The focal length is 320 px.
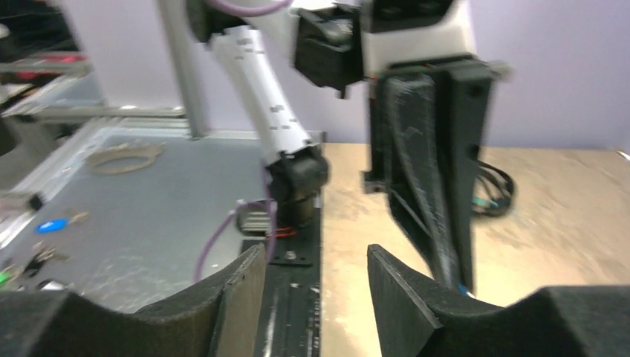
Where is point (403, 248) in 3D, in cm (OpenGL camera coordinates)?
(13.8, -11.0, -53.5)

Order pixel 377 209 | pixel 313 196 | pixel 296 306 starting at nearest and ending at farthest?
pixel 296 306 → pixel 313 196 → pixel 377 209

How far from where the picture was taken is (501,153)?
75.6 cm

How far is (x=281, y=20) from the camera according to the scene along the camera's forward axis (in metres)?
0.324

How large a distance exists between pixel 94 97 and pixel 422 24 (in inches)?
46.12

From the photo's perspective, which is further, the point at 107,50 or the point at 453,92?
the point at 107,50

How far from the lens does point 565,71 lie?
68.7 centimetres

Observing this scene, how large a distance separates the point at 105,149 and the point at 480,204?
0.786 m

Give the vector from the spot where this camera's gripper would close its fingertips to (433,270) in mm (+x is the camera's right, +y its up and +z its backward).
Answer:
(68, -15, -41)

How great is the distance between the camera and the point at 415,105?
0.170 m

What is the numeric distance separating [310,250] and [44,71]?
1315mm

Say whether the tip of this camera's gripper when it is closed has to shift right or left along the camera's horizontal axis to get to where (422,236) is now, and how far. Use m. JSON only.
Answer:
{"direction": "right", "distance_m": 0.064}

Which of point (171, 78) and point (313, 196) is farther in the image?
point (171, 78)

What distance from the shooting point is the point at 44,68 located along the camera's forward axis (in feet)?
3.869

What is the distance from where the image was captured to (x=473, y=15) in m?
0.620

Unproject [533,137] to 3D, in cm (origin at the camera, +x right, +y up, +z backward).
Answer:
(52.7, 10.9, -79.0)

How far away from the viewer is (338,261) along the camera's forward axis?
0.514m

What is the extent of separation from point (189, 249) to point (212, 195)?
5.11 inches

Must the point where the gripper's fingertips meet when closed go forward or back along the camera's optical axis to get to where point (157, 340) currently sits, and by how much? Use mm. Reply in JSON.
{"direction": "back", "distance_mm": 98}

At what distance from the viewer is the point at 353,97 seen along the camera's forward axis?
2.396 feet

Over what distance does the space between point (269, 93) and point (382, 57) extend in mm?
310

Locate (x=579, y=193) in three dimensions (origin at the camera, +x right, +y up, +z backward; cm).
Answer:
(52.8, -2.4, -65.0)

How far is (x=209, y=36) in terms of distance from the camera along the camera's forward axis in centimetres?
44.7

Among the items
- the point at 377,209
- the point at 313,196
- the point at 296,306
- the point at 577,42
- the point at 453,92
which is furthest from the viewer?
the point at 577,42

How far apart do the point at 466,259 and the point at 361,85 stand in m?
0.594

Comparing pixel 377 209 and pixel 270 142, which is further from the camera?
pixel 377 209

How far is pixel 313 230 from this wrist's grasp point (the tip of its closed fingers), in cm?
41.0
